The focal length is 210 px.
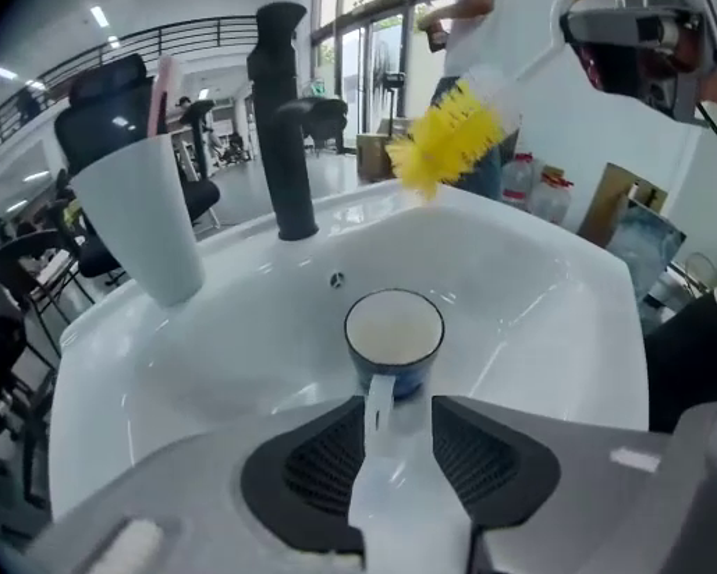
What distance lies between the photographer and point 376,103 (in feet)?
8.837

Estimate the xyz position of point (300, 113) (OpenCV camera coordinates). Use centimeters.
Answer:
(-3.8, -10.3, 10.7)

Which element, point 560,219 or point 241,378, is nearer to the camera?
point 241,378

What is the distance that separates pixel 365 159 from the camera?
2403 mm

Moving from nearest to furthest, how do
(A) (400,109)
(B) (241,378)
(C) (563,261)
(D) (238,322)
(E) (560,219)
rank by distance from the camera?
(B) (241,378), (D) (238,322), (C) (563,261), (E) (560,219), (A) (400,109)

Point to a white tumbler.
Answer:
[141, 216]

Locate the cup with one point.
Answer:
[394, 333]

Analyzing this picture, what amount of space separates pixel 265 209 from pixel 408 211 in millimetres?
1783

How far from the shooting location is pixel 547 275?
6.92 inches

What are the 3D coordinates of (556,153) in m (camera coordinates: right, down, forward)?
(1.476, -1.077, 1.038)

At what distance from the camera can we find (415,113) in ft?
7.656

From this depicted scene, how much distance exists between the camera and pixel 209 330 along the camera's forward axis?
14.1cm

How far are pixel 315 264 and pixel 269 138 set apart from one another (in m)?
0.121

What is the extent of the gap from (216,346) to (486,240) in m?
0.302

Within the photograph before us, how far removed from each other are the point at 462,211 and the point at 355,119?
396.8cm

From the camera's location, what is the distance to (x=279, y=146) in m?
0.167

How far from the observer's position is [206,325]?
0.144m

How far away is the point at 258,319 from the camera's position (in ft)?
0.497

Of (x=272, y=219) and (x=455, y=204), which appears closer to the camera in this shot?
(x=272, y=219)
